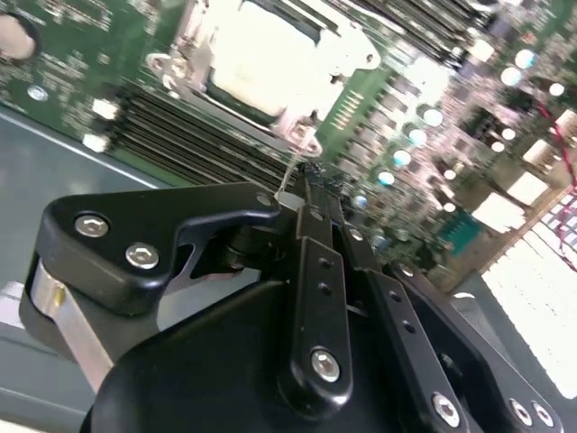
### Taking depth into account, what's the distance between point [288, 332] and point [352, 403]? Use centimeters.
Around 1.7 centimeters.

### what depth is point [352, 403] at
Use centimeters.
Maybe 6.5 centimeters.

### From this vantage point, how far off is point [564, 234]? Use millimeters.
Approximately 172 millimeters.

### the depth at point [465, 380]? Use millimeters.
Somewhere near 89 millimeters.

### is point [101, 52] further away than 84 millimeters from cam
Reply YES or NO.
YES

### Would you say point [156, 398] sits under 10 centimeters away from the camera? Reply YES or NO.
YES

